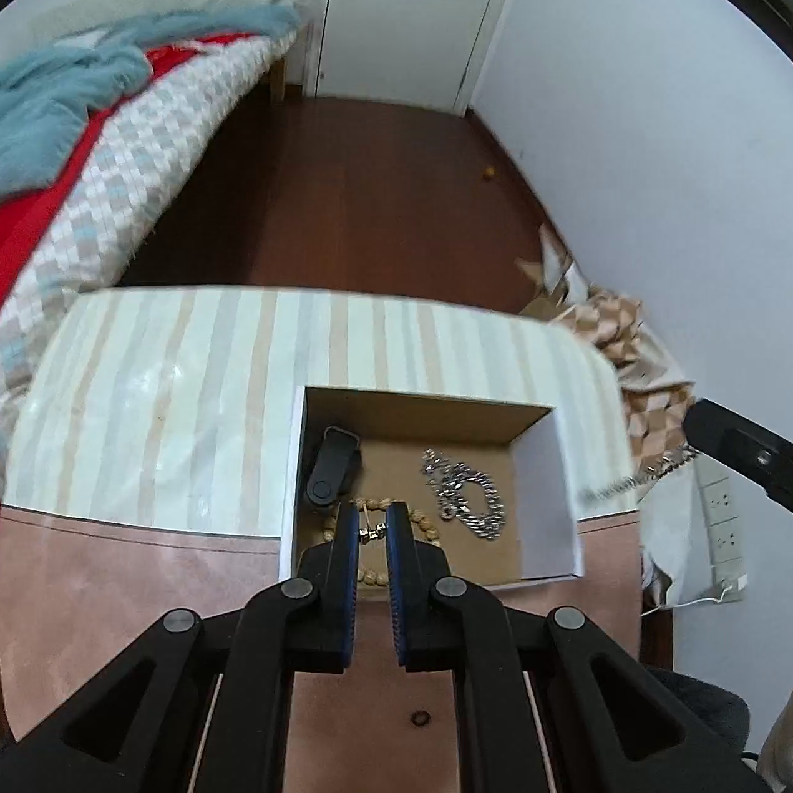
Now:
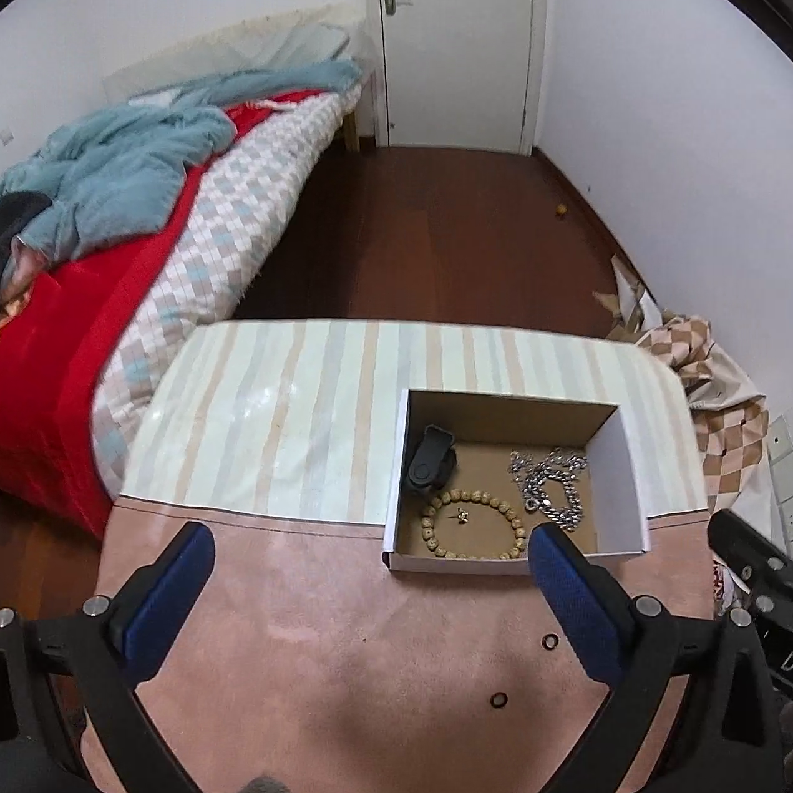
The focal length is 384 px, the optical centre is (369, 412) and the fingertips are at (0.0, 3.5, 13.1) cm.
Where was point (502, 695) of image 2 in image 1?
[424, 713]
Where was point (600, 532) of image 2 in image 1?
[524, 540]
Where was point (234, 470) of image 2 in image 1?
[115, 473]
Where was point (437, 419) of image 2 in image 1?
[338, 417]
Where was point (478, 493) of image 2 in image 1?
[388, 500]
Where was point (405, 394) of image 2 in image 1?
[301, 387]
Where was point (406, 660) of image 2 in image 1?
[315, 683]
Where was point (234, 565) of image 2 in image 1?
[122, 584]
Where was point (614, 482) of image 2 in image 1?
[543, 485]
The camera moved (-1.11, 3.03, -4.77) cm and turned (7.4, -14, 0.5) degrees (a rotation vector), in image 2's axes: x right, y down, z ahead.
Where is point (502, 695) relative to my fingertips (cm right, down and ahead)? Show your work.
In image 1: (424, 713)
Lens distortion: too large to triangulate
Depth ≈ 21.2 cm
Right of the camera ≈ 9.8 cm
Down from the camera ≈ 20.8 cm
From the fingertips = (right, down, depth) - fingertips = (9.8, 20.8, 21.2) - (0.0, 3.5, 13.1) = (9.8, 17.3, 8.1) cm
Between the fingers? no
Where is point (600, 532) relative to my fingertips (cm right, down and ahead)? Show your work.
In image 1: (524, 540)
Lens distortion: too large to triangulate
Depth ≈ 26.3 cm
Right of the camera ≈ 19.0 cm
Down from the camera ≈ 9.9 cm
From the fingertips = (right, down, depth) - fingertips = (19.0, 9.9, 26.3) - (0.0, 3.5, 13.1) = (19.0, 6.4, 13.2) cm
Between the fingers? no
